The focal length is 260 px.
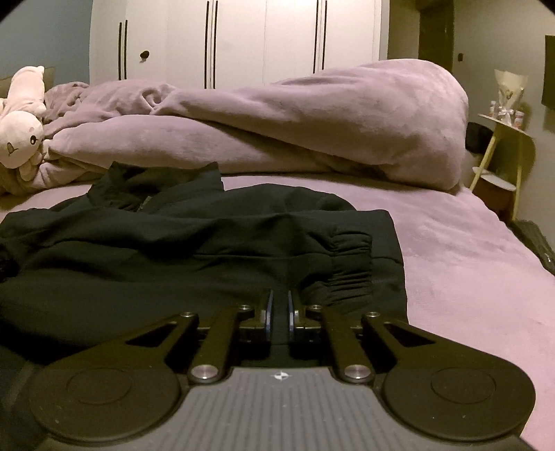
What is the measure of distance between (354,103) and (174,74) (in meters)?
1.847

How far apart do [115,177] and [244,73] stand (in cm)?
169.4

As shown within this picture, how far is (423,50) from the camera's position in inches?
93.45

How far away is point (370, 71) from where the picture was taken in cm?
38.4

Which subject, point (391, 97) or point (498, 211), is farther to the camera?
point (498, 211)

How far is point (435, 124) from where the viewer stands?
34.8cm

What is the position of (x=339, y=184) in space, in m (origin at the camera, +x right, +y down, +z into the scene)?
(0.095, -0.085, 0.409)

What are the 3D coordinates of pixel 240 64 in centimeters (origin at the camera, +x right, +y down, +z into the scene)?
(-29.8, -125.0, 156.0)

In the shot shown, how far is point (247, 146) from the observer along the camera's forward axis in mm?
422

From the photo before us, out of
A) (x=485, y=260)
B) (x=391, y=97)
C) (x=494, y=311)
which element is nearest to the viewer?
(x=494, y=311)

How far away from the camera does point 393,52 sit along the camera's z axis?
2499mm

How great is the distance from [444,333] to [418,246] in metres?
0.122

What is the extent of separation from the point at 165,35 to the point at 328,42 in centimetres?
123.7

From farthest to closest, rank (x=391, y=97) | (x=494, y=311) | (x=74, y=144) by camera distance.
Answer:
(x=74, y=144), (x=391, y=97), (x=494, y=311)

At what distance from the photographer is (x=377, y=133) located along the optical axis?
1.194ft

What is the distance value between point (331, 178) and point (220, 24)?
1.809 meters

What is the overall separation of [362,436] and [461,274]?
257 millimetres

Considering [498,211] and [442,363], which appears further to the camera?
[498,211]

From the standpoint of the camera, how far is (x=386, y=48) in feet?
4.663

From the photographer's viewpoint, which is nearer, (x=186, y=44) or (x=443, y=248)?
(x=443, y=248)

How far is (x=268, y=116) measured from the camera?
0.392m

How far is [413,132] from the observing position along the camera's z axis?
35.0cm

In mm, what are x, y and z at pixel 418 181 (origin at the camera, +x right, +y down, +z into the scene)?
(243, -97, 402)
